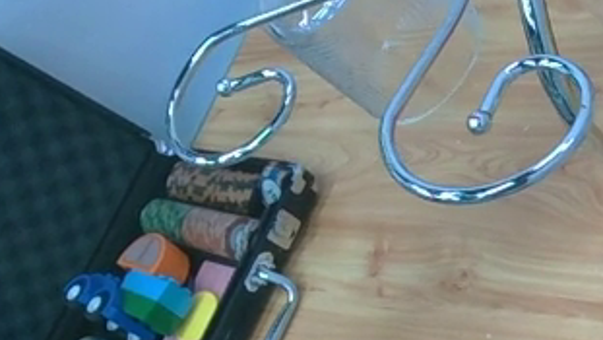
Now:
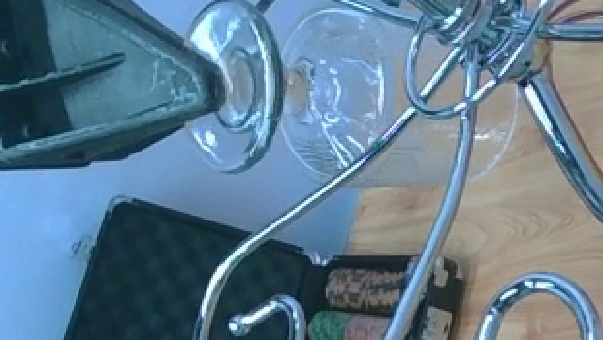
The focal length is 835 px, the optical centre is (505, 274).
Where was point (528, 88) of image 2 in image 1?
out of view
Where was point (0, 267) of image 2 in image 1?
out of view
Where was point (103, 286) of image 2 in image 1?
out of view
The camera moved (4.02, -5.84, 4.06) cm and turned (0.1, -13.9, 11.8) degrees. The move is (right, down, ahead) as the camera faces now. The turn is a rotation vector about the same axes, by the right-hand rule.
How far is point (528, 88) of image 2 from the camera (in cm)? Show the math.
Same point in image 1: out of view, so can't triangulate
Depth ≈ 21.5 cm
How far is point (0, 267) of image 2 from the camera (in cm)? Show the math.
Same point in image 1: out of view, so can't triangulate
Depth ≈ 76.5 cm
